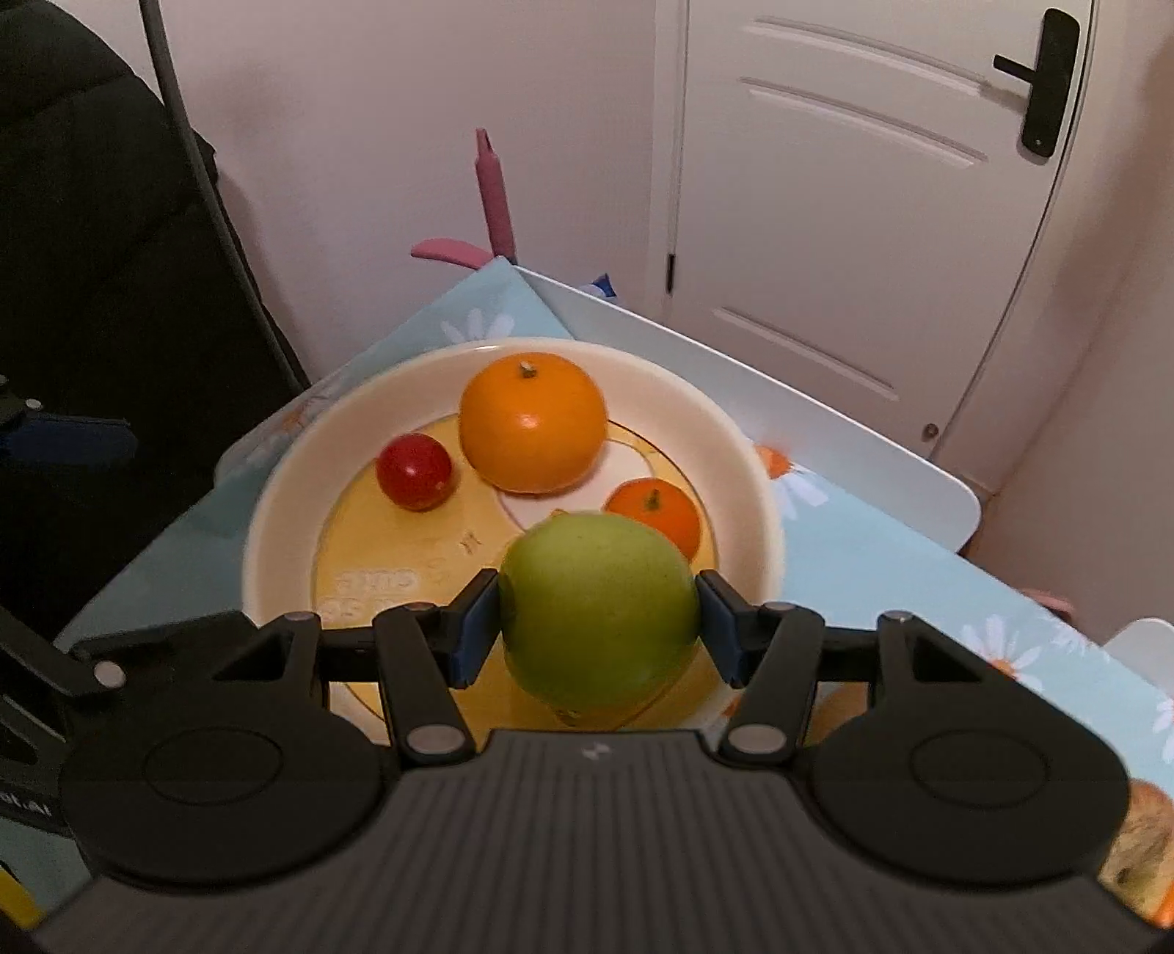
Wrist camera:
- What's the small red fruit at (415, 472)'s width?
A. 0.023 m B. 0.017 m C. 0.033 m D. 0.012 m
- C. 0.033 m
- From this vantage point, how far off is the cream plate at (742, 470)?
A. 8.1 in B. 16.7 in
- A. 8.1 in
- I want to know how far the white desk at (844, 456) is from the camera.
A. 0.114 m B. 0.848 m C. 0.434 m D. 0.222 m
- D. 0.222 m
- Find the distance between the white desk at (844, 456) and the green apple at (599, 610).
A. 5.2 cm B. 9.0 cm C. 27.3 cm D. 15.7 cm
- D. 15.7 cm
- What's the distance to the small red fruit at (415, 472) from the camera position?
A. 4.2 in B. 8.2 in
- B. 8.2 in
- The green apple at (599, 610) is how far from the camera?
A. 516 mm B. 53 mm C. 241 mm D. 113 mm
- D. 113 mm
